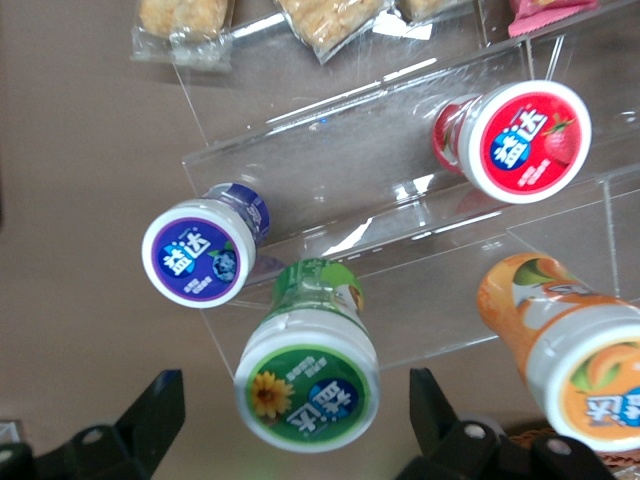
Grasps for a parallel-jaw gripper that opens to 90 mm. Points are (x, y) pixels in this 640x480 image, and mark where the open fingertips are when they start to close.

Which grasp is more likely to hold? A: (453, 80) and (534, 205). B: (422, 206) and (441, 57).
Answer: A

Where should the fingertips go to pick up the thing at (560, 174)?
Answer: [[486, 212], [518, 62]]

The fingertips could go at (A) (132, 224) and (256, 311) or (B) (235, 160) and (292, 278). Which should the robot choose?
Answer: A

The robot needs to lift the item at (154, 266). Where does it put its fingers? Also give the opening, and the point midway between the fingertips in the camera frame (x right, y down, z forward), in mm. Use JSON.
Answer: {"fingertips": [[164, 192], [261, 288]], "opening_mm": 77, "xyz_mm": [-63, 1, 221]}

